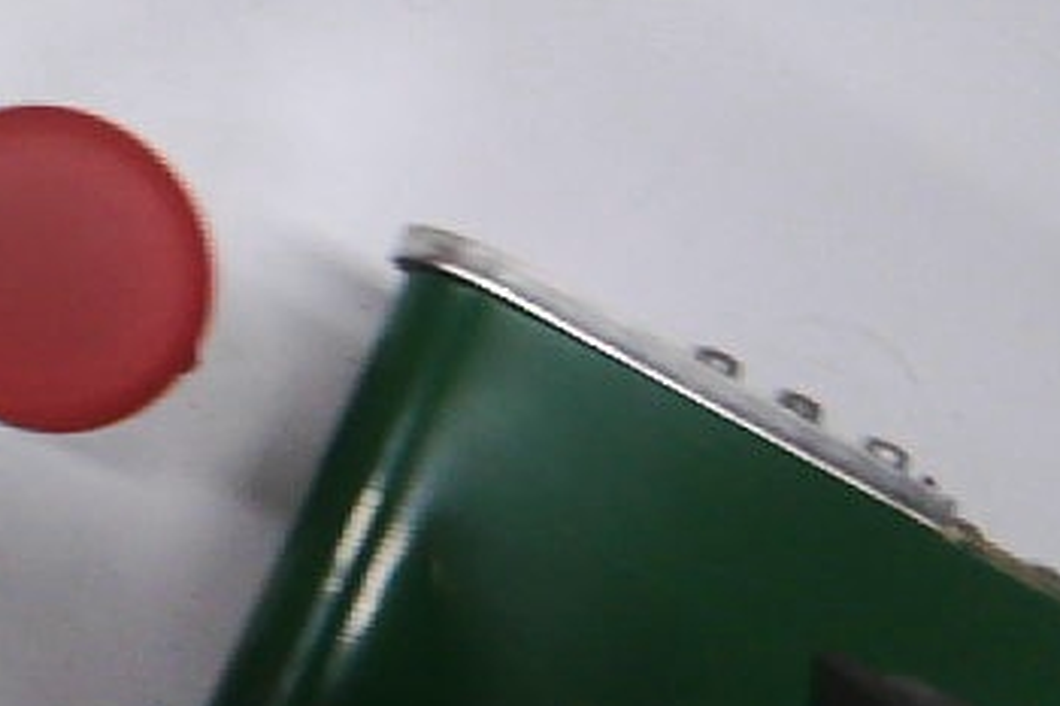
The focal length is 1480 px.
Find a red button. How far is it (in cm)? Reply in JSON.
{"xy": [46, 262], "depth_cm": 17.6}
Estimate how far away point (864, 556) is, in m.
0.204
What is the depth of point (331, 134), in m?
0.258
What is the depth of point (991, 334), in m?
0.287
